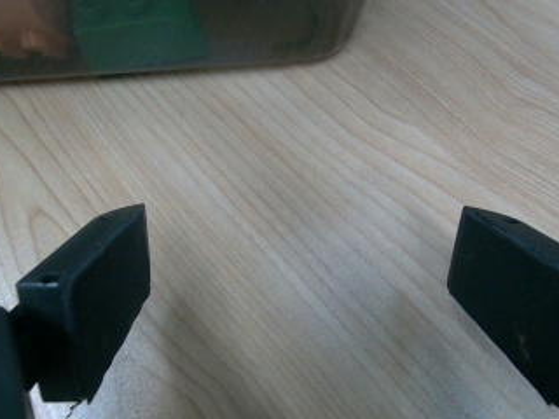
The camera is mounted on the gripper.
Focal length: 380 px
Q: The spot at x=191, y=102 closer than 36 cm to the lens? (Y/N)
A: Y
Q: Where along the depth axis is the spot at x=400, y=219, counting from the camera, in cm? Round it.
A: 13 cm
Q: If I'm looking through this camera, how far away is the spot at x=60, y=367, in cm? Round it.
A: 6 cm
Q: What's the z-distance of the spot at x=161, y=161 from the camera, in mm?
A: 133 mm
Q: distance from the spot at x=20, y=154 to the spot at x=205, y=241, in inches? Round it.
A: 3 in
